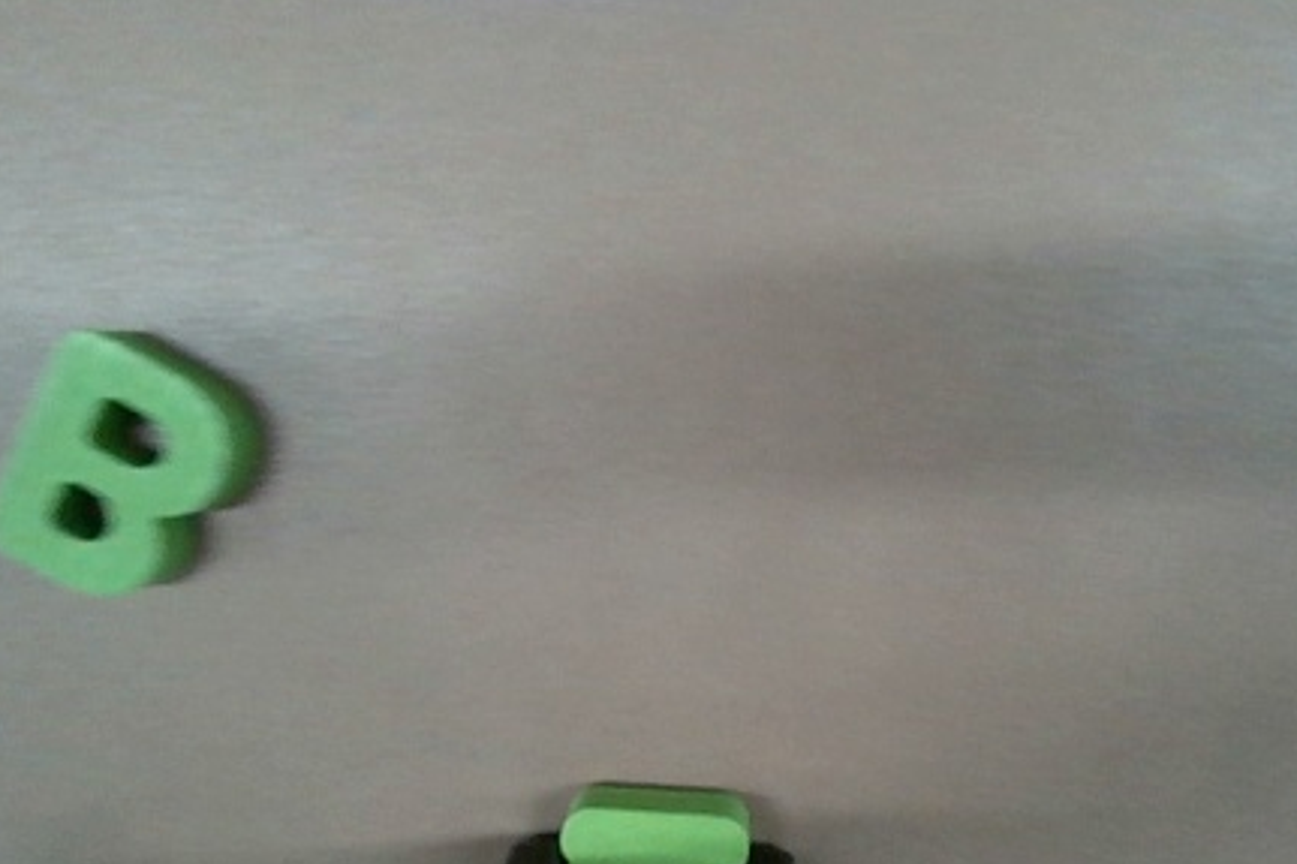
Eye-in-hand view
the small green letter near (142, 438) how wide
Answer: 0.025 m
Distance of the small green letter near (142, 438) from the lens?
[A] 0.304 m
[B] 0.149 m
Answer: [B] 0.149 m
